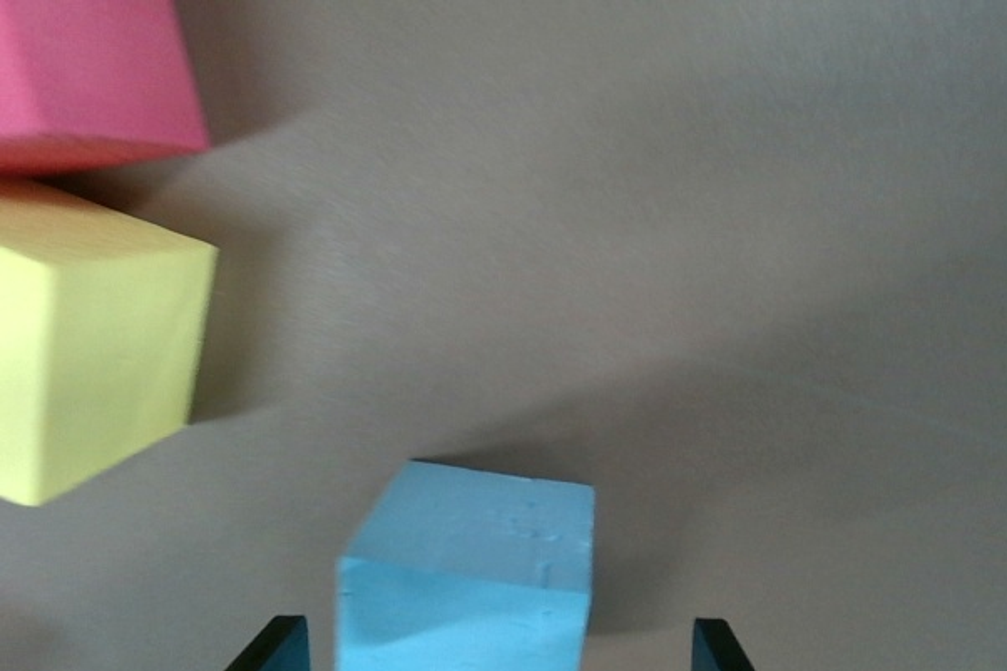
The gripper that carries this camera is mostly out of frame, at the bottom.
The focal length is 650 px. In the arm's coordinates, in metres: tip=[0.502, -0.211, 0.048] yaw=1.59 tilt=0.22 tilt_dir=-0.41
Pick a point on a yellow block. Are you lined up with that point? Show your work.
Yellow block: at (91, 360)
Spot straight below the gripper: (499, 653)
Error right in the picture ≈ -0.099 m
Error up in the picture ≈ 0.075 m
Picture right, in the arm's axes = (cos(yaw), sin(yaw)) = (cos(1.59), sin(1.59)) = (-0.019, 1.000)
Picture up, in the arm's axes = (-sin(yaw), cos(yaw)) = (-1.000, -0.019)
Move = error right * picture right + error up * picture up = -0.099 * (-0.019, 1.000) + 0.075 * (-1.000, -0.019) = (-0.073, -0.100) m
Goal = tip + move = (0.502, -0.211) + (-0.073, -0.100) = (0.429, -0.311) m
Distance to move = sqrt((-0.073)^2 + (-0.100)^2) = 0.124 m
Lined up (within 0.02 m)? 0.124 >= 0.02, so no
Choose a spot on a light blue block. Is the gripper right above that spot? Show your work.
Light blue block: at (469, 628)
Spot straight below the gripper: (499, 653)
Error right in the picture ≈ -0.006 m
Error up in the picture ≈ 0.012 m
Picture right, in the arm's axes = (cos(yaw), sin(yaw)) = (cos(1.59), sin(1.59)) = (-0.019, 1.000)
Picture up, in the arm's axes = (-sin(yaw), cos(yaw)) = (-1.000, -0.019)
Move = error right * picture right + error up * picture up = -0.006 * (-0.019, 1.000) + 0.012 * (-1.000, -0.019) = (-0.012, -0.006) m
Goal = tip + move = (0.502, -0.211) + (-0.012, -0.006) = (0.490, -0.217) m
Distance to move = sqrt((-0.012)^2 + (-0.006)^2) = 0.013 m
Lined up (within 0.02 m)? 0.013 < 0.02, so yes
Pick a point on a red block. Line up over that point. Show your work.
Red block: at (91, 77)
Spot straight below the gripper: (499, 653)
Error right in the picture ≈ -0.086 m
Error up in the picture ≈ 0.138 m
Picture right, in the arm's axes = (cos(yaw), sin(yaw)) = (cos(1.59), sin(1.59)) = (-0.019, 1.000)
Picture up, in the arm's axes = (-sin(yaw), cos(yaw)) = (-1.000, -0.019)
Move = error right * picture right + error up * picture up = -0.086 * (-0.019, 1.000) + 0.138 * (-1.000, -0.019) = (-0.136, -0.089) m
Goal = tip + move = (0.502, -0.211) + (-0.136, -0.089) = (0.366, -0.300) m
Distance to move = sqrt((-0.136)^2 + (-0.089)^2) = 0.163 m
Lined up before the move (within 0.02 m)? 0.163 >= 0.02, so no
